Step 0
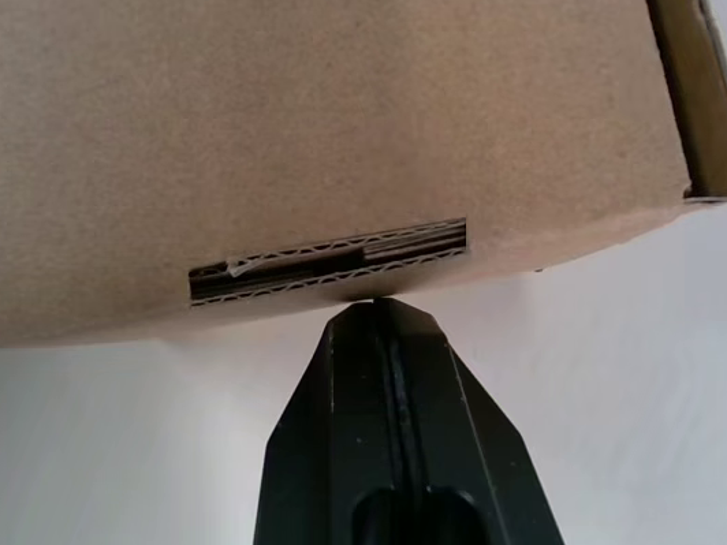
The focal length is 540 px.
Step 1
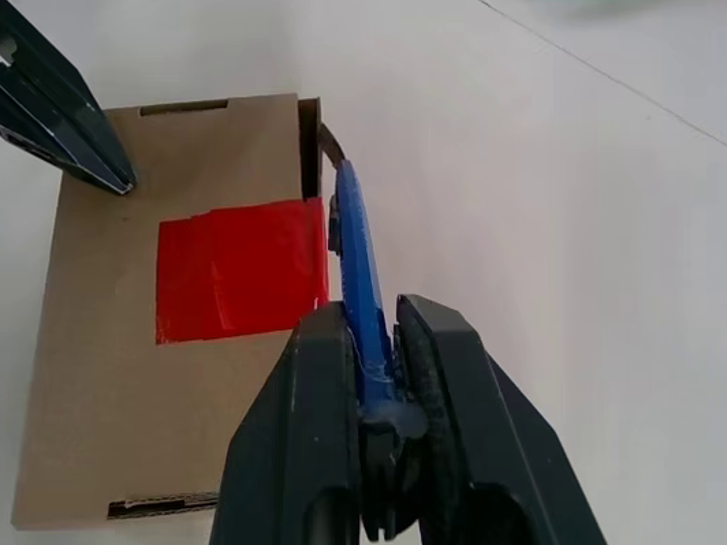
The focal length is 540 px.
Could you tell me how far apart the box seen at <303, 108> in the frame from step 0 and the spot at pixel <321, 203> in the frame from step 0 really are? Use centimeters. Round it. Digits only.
1
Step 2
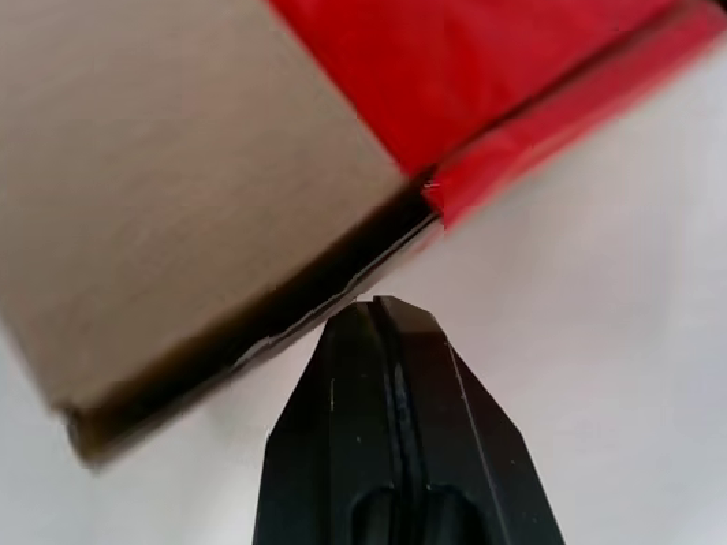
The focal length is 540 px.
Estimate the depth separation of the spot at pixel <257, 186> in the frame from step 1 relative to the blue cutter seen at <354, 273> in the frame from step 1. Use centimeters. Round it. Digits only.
7
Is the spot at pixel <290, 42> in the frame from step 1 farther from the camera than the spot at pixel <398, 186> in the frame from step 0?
yes
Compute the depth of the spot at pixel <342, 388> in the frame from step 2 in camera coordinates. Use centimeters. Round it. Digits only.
7
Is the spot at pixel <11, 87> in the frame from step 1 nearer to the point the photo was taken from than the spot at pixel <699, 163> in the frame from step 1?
yes
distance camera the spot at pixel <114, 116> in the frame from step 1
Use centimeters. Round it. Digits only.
18
